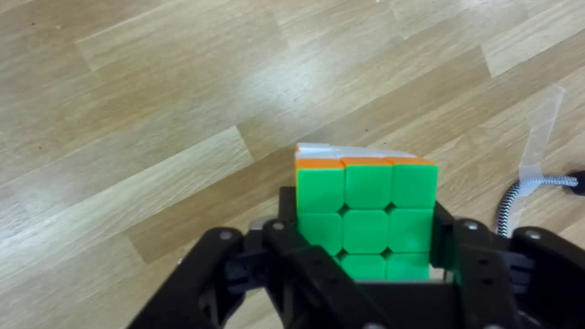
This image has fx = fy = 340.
Question: please estimate depth for the surface at (568, 13)
(A) 26.3 centimetres
(B) 12.4 centimetres
Answer: (A) 26.3 centimetres

Question: what depth is the surface at (402, 128) at
(A) 39.5 centimetres
(B) 24.4 centimetres
Answer: (B) 24.4 centimetres

Question: Checking: how far is the surface at (568, 13) from the surface at (68, 297)?
(A) 41.1 centimetres
(B) 21.4 centimetres
(C) 78.9 centimetres
(D) 151.5 centimetres
Answer: (A) 41.1 centimetres

Question: The surface at (68, 297): less than 10 centimetres from camera?
(A) Yes
(B) No
Answer: (B) No

Question: The surface at (164, 217) vs the surface at (554, 201): is the first one farther from the camera?
(A) No
(B) Yes
Answer: (A) No

Question: depth from camera for the surface at (81, 94)
(A) 2.5 centimetres
(B) 19.1 centimetres
(C) 5.0 centimetres
(D) 9.7 centimetres
Answer: (B) 19.1 centimetres

